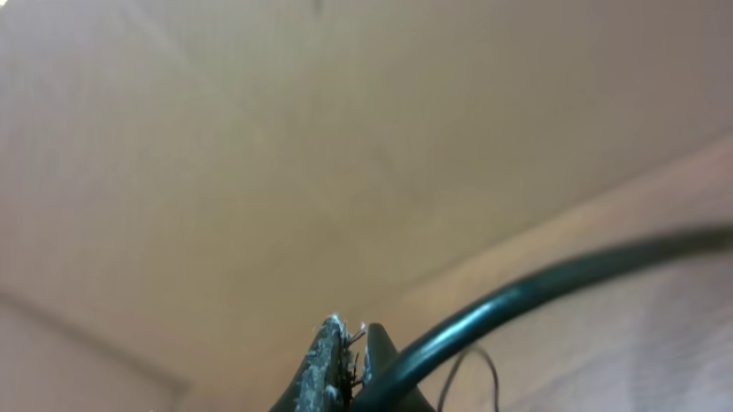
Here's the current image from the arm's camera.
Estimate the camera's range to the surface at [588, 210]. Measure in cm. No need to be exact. That's 64 centimeters.
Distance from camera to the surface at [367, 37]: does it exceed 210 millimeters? Yep.
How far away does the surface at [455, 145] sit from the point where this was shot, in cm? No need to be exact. It's 59 centimeters away.
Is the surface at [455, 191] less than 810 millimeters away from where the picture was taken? Yep.
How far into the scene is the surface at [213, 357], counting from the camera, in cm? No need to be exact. I'd estimate 91 centimeters.
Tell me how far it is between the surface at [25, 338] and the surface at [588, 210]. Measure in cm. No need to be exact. Estimated: 118 centimeters.
